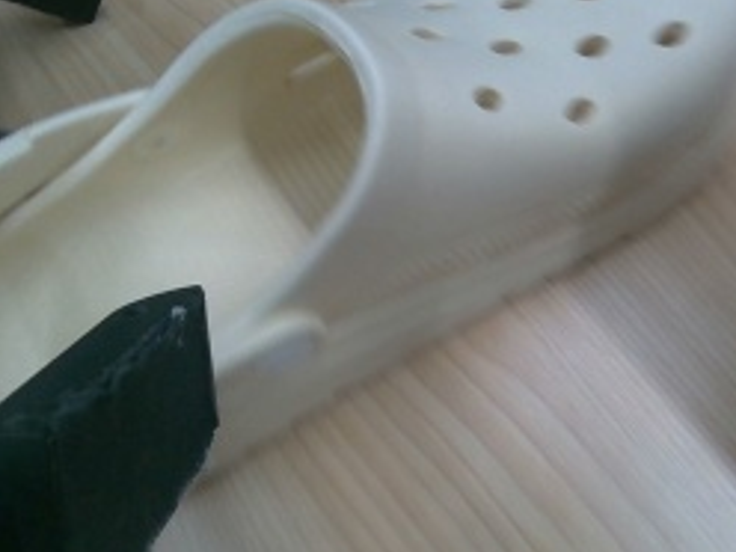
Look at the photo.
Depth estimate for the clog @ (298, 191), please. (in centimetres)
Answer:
22.7 centimetres
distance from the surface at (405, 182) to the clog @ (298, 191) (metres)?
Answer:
0.076 metres
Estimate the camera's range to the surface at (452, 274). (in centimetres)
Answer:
19.1 centimetres
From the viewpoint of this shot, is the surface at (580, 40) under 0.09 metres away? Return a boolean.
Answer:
false
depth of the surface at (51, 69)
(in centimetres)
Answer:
29.1 centimetres
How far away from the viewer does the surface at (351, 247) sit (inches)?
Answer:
6.5 inches
